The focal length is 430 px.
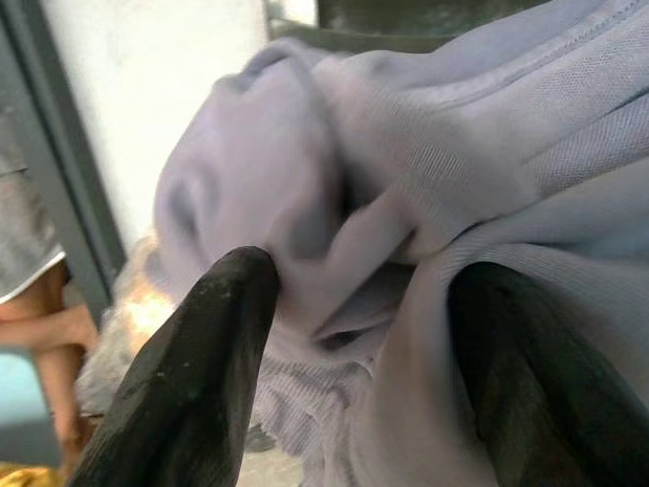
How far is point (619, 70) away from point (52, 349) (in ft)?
3.06

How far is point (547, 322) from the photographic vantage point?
6.9 centimetres

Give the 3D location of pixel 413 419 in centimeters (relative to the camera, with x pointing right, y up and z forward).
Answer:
(1.9, -3.7, 9.0)

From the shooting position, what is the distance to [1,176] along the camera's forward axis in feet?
2.08

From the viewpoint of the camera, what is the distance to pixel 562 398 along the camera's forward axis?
2.36 inches

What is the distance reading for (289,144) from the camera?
110mm

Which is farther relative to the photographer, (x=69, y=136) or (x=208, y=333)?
(x=69, y=136)

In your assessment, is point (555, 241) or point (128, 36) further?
point (128, 36)

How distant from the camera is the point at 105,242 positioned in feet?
2.24

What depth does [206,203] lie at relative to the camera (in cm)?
12.3

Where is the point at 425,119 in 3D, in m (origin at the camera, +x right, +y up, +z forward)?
(0.022, 0.027, 0.091)

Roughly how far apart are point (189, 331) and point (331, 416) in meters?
0.07

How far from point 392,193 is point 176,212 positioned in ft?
0.23

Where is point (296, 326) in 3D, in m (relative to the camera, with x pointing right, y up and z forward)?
(-0.007, -0.020, 0.103)

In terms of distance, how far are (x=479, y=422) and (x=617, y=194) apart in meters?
0.05

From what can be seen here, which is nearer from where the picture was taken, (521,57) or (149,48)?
(521,57)

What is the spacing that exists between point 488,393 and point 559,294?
0.080 ft

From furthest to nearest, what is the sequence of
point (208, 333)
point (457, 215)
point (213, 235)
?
point (213, 235) > point (457, 215) > point (208, 333)

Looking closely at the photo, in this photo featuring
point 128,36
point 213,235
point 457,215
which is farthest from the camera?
point 128,36

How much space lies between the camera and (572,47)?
0.09 meters

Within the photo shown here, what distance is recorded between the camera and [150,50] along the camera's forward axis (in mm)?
546

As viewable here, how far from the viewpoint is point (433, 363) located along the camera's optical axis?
87 millimetres

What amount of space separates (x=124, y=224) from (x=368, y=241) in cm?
69.4
